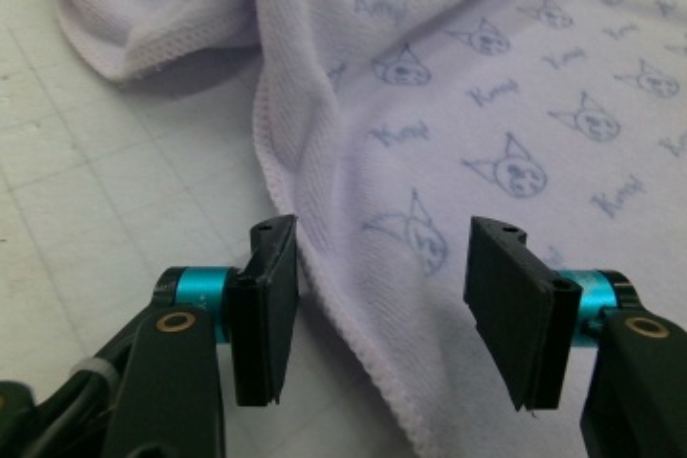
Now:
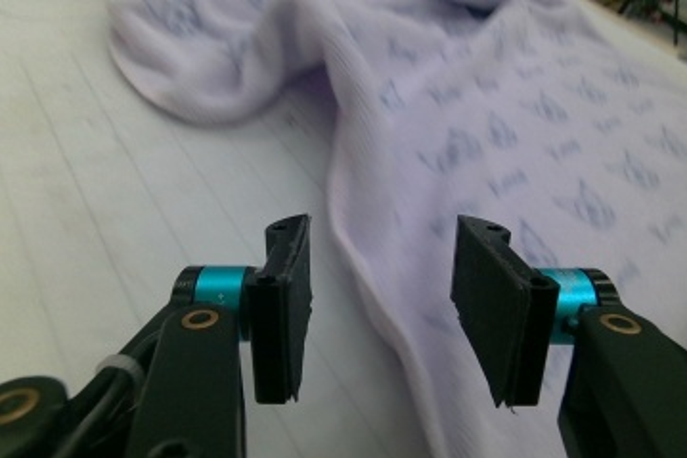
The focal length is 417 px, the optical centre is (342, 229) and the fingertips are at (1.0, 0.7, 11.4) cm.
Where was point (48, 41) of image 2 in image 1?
out of view
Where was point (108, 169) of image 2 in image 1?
[62, 189]
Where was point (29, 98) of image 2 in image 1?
out of view
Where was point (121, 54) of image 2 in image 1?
[74, 27]
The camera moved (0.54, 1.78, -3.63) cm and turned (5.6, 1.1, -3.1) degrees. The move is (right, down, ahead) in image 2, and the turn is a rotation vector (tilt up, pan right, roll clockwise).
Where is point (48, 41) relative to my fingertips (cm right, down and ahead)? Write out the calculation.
Same point in image 1: out of view, so can't triangulate
Depth ≈ 19.3 cm
Right of the camera ≈ -13.8 cm
Down from the camera ≈ -8.8 cm
Offset = (right, down, depth) − fingertips = (-13.8, -8.8, 19.3) − (1.0, 0.7, 11.4) = (-14.8, -9.5, 7.9) cm
Between the fingers? no
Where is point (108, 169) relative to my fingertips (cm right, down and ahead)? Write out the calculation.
Same point in image 1: (62, 189)
Lens distortion: small
Corrected for the turn = (62, 189) rotated by (-5.6, -1.1, 3.1) degrees = (54, 214)
Parallax in x = 54 − 108 = -54 px
Pixels from centre = 54 − 342 = -288 px
Depth = (focal length × move right − pixels from centre × move ahead) / parallax = (417 × 0.54 − (-288) × (-3.63)) / (-54) = (225.18 − 1045.44) / (-54) = -820.26 / (-54) = 15.2 cm
Right of the camera = (x − centre x) × depth / focal length = (108 − 342) × 15.2 / 417 = -8.5 cm
Down from the camera = (y − centre y) × depth / focal length = (169 − 229) × 15.2 / 417 = -2.2 cm
Offset = (right, down, depth) − fingertips = (-8.5, -2.2, 15.2) − (1.0, 0.7, 11.4) = (-9.5, -2.9, 3.8) cm
Between the fingers? no
